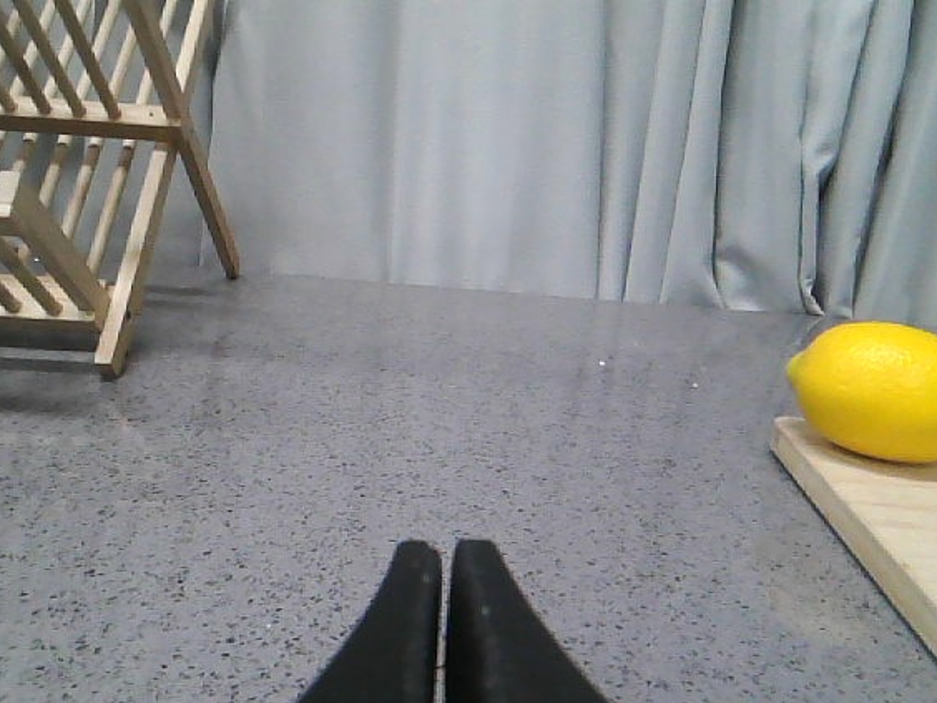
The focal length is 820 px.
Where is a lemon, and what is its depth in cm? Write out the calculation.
Location: (887, 391)
Edge pixels: (882, 323), (882, 461)
Size in pixels = 461 - 323 = 138 px
Physical size ≈ 6.4 cm
Depth = focal length × physical size / size in pixels = 820 × 6.4 / 138 = 38.0 cm
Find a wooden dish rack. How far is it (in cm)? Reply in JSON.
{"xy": [40, 165], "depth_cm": 56.7}
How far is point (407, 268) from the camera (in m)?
0.787
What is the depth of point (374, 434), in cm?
42.3
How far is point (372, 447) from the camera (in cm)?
40.7
